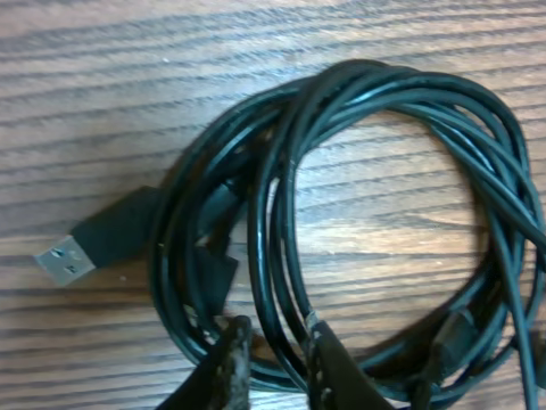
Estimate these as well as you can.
The distance from the camera to the spot at column 223, row 149 is 4.4 inches.
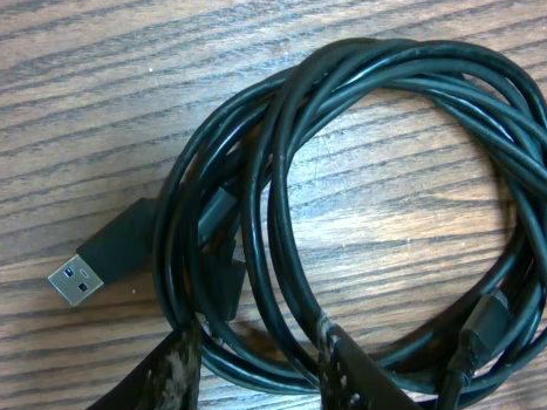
The distance from the camera to the spot at column 200, row 22 is 4.8 inches.
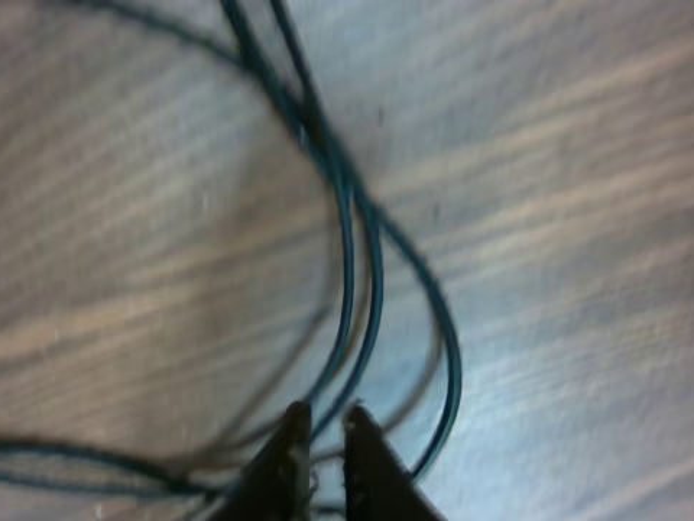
The distance from the camera to the spot at column 78, row 34 is 5.6 inches.
